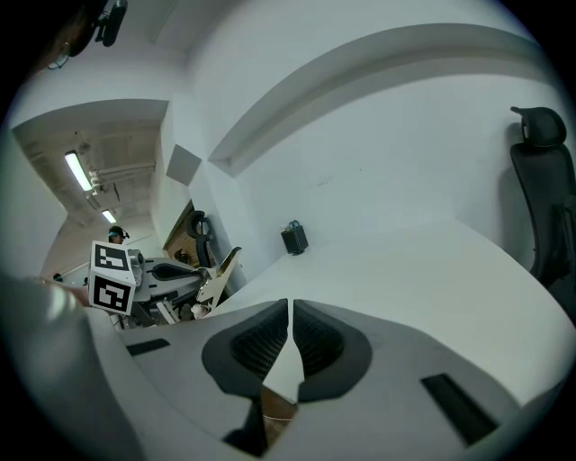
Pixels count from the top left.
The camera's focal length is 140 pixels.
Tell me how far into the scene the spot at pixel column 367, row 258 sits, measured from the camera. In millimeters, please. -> approx. 415mm
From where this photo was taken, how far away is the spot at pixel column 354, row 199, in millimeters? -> approx. 585mm
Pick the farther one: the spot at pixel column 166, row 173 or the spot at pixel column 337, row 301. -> the spot at pixel column 166, row 173
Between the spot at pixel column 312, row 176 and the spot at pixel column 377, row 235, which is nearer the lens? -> the spot at pixel column 377, row 235
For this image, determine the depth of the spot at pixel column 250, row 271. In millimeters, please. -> approx. 955mm
